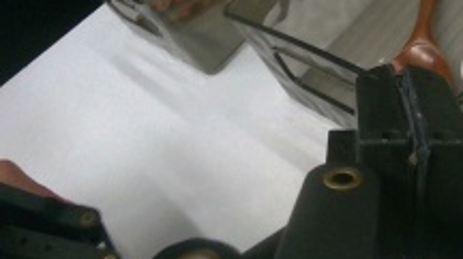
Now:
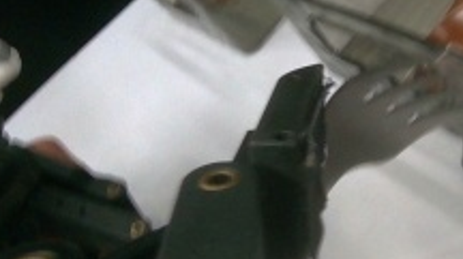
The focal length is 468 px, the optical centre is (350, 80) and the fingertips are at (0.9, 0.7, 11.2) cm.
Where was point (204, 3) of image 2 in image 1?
[167, 21]
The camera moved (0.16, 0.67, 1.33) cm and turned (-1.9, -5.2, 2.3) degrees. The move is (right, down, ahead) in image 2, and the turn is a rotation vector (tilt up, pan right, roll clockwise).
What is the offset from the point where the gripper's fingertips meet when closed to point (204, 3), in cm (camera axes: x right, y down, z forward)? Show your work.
Same point in image 1: (167, 21)
Lens distortion: small, but there's too little parallax to triangulate reliably
Depth by eye ≈ 30.4 cm
Right of the camera = (x - centre x) * depth / focal length = (204 - 350) * 30.4 / 468 = -9.5 cm
Down from the camera = (y - centre y) * depth / focal length = (3 - 80) * 30.4 / 468 = -5.0 cm
From the fingertips = (right, down, depth) - fingertips = (-9.5, -5.0, 30.4) - (0.9, 0.7, 11.2) = (-10.4, -5.7, 19.2) cm
Between the fingers? no
